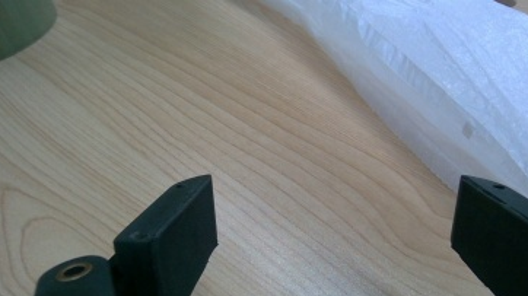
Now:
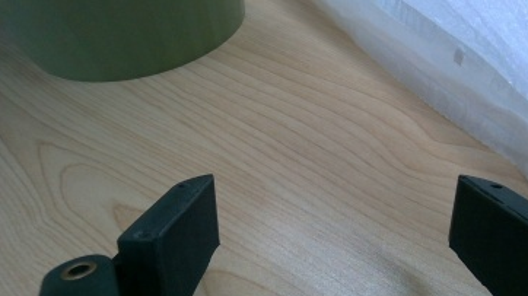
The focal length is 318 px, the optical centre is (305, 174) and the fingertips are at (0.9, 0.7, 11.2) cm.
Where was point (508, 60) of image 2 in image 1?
[514, 127]
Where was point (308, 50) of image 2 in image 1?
[307, 96]
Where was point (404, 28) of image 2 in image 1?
[411, 89]
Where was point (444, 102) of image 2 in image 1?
[446, 170]
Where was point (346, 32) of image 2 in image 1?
[348, 79]
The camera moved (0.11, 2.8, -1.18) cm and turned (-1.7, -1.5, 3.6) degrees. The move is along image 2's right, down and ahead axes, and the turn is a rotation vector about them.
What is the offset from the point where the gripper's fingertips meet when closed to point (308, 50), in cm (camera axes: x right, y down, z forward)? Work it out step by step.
In image 1: (307, 96)
Lens distortion: small
Without the rotation = (307, 96) rotated by (1.7, 1.5, -3.6) degrees = (310, 86)
Disparity in y = 86 - 50 = 36 px
Pixels from centre = 86 - 174 = -88 px
Depth = (focal length * move down - pixels from centre * move ahead) / disparity = (318 * 2.8 - (-88) * (-1.18)) / 36 = (890.4 - 103.84) / 36 = 786.56 / 36 = 21.8 cm
Right of the camera = (x - centre x) * depth / focal length = (308 - 305) * 21.8 / 318 = 0.2 cm
Down from the camera = (y - centre y) * depth / focal length = (50 - 174) * 21.8 / 318 = -8.5 cm
From the fingertips = (right, down, depth) - fingertips = (0.2, -8.5, 21.8) - (0.9, 0.7, 11.2) = (-0.7, -9.2, 10.6) cm
Between the fingers? no
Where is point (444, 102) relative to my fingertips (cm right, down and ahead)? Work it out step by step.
In image 1: (446, 170)
Lens distortion: small
Without the rotation = (446, 170) rotated by (1.7, 1.5, -3.6) degrees = (455, 151)
Disparity in y = 151 - 102 = 49 px
Pixels from centre = 151 - 174 = -23 px
Depth = (focal length * move down - pixels from centre * move ahead) / disparity = (318 * 2.8 - (-23) * (-1.18)) / 49 = (890.4 - 27.14) / 49 = 863.26 / 49 = 17.6 cm
Right of the camera = (x - centre x) * depth / focal length = (444 - 305) * 17.6 / 318 = 7.7 cm
Down from the camera = (y - centre y) * depth / focal length = (102 - 174) * 17.6 / 318 = -4.0 cm
From the fingertips = (right, down, depth) - fingertips = (7.7, -4.0, 17.6) - (0.9, 0.7, 11.2) = (6.8, -4.7, 6.4) cm
Between the fingers? no
